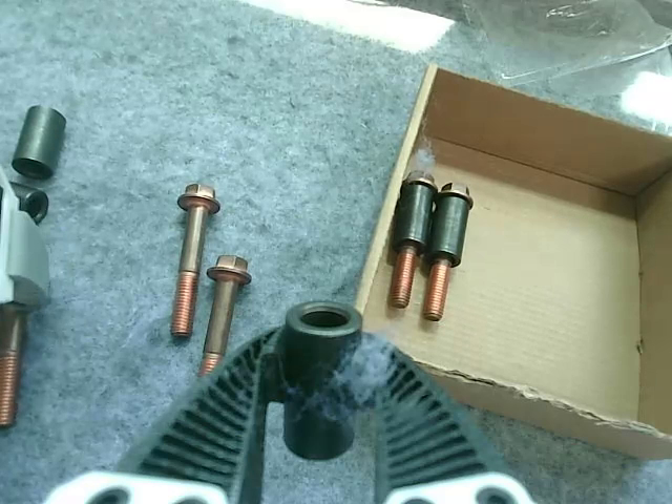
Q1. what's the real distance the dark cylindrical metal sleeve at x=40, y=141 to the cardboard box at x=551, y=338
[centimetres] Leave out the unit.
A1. 27.3

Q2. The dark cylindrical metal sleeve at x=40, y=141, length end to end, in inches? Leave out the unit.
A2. 1.5

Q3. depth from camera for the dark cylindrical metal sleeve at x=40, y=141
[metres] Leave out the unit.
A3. 0.236

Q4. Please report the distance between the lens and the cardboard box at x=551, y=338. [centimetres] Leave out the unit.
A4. 23.8

